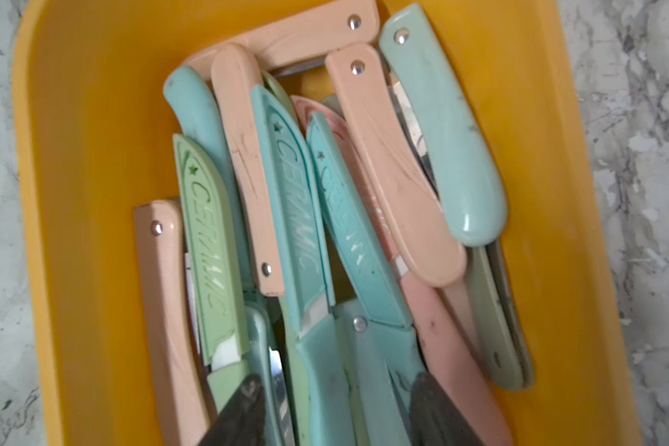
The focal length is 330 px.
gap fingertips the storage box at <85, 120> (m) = 0.12
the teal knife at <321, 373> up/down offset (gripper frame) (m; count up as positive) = -0.02
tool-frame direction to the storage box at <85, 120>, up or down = up
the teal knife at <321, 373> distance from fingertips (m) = 0.03
